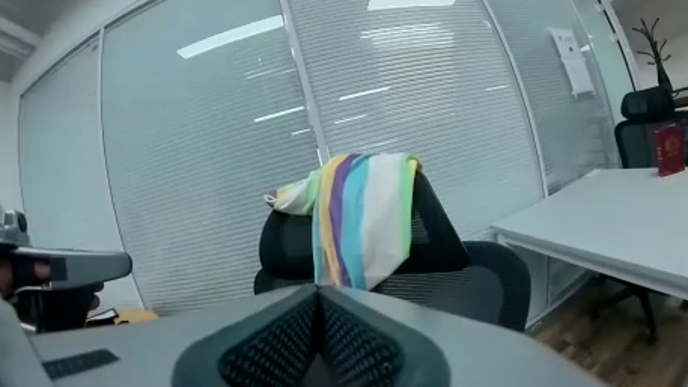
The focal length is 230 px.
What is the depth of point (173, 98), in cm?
87.1
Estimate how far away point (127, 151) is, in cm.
85.5
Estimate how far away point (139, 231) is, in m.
0.846
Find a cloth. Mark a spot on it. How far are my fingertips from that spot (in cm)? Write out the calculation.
Where the fingertips would meet: pixel (310, 272), depth ~ 10.7 cm
Cloth: pixel (359, 199), depth ~ 31.4 cm
Forward = object depth - fingertip depth = 31.4 - 10.7 = 20.7 cm
Right of the fingertips ~ 5.6 cm
Down from the fingertips ~ -0.6 cm
Straight-line distance = sqrt(forward**2 + right**2 + down**2) = sqrt(20.7**2 + 5.6**2 + (-0.6)**2) = 21.5 cm
